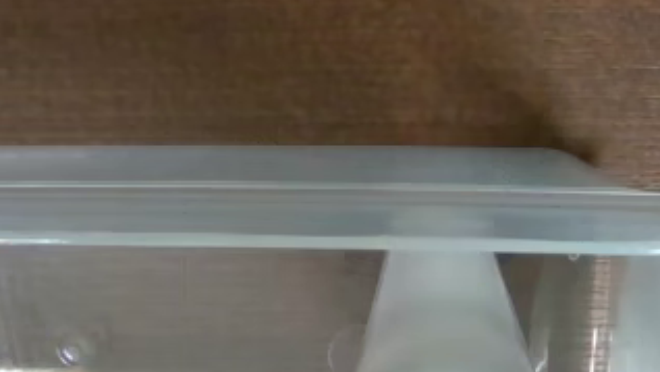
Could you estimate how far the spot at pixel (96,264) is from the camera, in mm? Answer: I'd estimate 197 mm.
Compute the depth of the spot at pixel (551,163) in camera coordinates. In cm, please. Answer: 16.4 cm or so.
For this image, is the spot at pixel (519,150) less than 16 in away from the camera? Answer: yes
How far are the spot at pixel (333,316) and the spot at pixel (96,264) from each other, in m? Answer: Around 0.068 m.
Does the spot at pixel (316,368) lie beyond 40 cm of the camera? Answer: no
